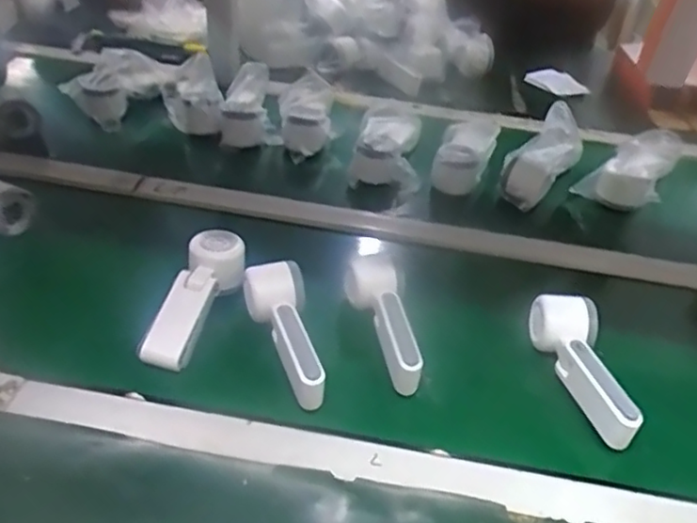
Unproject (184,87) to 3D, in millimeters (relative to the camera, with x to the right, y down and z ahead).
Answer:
(-213, -227, 848)

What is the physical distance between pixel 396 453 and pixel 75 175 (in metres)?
0.47

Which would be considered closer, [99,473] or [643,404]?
[99,473]

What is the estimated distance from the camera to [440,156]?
829mm

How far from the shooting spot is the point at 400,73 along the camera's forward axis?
1.02m

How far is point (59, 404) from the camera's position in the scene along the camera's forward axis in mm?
558

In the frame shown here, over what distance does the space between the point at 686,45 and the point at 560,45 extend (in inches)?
10.00

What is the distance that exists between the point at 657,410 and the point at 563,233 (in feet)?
1.03

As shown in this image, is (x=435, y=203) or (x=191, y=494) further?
(x=435, y=203)

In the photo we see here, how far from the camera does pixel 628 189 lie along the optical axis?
33.39 inches

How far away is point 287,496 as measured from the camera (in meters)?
0.50

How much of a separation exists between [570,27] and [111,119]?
0.79m

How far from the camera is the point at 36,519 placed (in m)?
0.48

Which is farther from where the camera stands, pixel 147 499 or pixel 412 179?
pixel 412 179

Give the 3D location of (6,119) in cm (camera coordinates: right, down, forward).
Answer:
(-37.4, -15.5, 71.3)

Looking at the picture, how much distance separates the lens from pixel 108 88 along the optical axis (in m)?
0.78

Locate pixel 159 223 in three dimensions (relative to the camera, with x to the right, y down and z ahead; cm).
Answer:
(-22.6, -4.6, 77.9)

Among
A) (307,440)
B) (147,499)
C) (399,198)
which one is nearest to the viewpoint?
(147,499)

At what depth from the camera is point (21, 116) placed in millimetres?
708

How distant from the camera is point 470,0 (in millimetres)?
1077

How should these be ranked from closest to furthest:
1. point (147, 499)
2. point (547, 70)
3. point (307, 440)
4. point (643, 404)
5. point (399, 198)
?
point (147, 499), point (307, 440), point (399, 198), point (643, 404), point (547, 70)

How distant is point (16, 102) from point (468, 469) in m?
0.59

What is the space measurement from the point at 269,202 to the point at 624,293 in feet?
1.74
